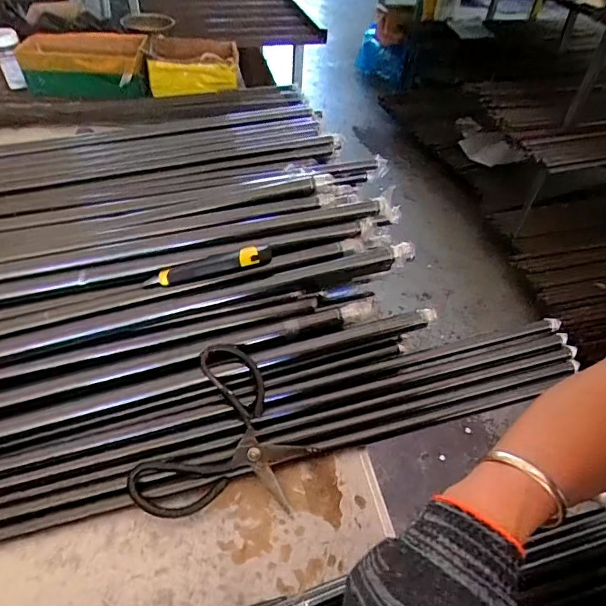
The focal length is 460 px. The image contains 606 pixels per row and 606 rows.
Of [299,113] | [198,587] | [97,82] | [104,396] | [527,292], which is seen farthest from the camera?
[527,292]

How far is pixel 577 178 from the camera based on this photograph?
2.129 m

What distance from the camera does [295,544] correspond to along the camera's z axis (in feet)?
1.439

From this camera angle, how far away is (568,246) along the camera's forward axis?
6.542ft

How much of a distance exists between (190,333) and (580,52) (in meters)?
2.428

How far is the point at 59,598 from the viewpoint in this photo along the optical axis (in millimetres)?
398

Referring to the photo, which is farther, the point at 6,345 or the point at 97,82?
the point at 97,82

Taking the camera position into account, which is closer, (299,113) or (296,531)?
(296,531)

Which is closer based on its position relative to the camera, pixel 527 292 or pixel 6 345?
pixel 6 345

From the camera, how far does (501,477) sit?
298mm

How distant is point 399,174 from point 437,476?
143.3 centimetres

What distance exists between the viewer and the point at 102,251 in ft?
1.817

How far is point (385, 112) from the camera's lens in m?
2.687

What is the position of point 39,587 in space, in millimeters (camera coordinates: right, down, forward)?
(-232, 251, 402)

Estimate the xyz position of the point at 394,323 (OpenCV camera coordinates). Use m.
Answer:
(0.115, 0.026, 0.574)

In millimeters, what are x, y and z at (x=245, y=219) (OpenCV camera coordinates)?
(-78, -112, 613)

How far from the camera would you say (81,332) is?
50.8cm

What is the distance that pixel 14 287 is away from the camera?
0.519 m

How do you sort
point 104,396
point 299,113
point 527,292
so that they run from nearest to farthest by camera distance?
point 104,396 → point 299,113 → point 527,292

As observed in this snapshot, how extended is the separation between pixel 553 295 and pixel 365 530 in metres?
1.561

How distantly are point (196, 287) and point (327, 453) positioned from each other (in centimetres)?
24.6

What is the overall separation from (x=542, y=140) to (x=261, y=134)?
4.005 feet

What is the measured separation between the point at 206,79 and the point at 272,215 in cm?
59.7
